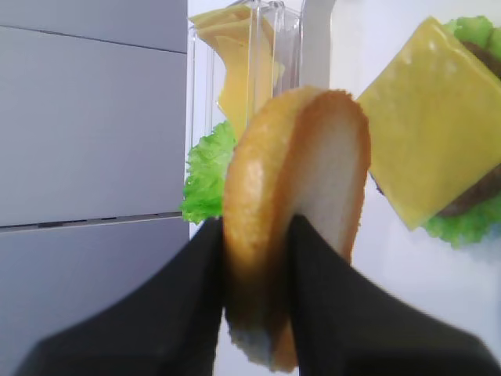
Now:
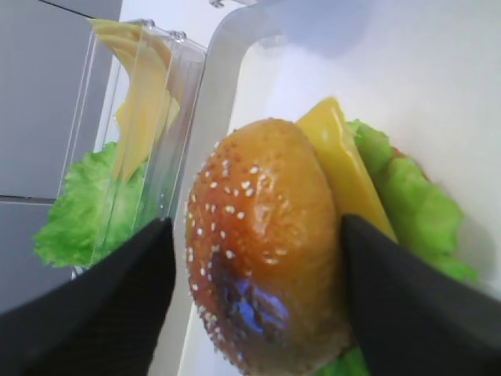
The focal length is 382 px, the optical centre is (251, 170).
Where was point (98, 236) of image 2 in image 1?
hidden
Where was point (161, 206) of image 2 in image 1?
hidden
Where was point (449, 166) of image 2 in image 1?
out of view
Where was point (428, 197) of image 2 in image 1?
out of view
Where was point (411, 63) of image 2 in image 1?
out of view
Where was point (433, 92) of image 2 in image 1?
out of view
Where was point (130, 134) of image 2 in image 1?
[249, 98]
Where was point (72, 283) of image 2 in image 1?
on the gripper
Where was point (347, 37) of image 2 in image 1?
out of view
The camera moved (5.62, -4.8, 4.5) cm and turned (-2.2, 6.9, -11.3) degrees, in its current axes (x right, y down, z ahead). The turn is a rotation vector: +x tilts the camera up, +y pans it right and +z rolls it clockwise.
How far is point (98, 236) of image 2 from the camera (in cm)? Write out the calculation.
In image 1: hidden, so can't triangulate
Estimated depth ≈ 25.2 cm
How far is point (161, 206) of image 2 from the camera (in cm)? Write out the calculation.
In image 1: hidden, so can't triangulate
Estimated depth ≈ 27.9 cm
